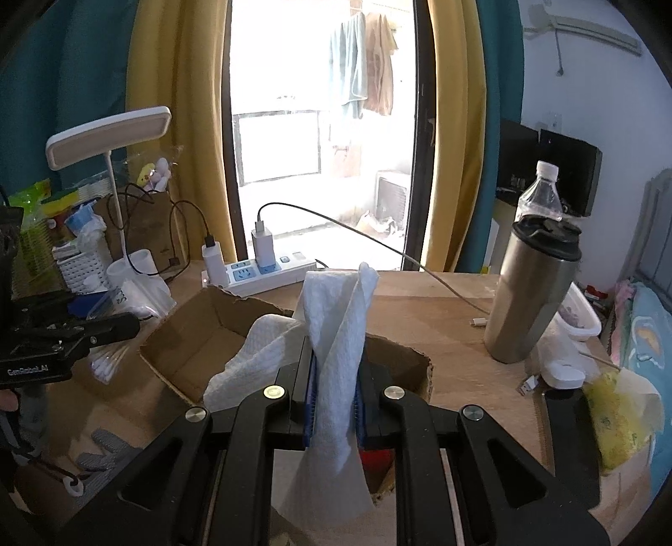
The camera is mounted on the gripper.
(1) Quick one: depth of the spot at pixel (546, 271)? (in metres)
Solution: 0.180
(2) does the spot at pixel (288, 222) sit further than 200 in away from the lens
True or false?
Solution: False.
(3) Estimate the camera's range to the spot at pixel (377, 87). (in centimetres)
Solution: 120.3
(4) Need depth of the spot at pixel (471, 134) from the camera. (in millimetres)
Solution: 708
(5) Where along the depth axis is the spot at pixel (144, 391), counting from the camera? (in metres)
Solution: 0.224
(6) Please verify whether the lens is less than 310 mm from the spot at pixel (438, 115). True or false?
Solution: False.
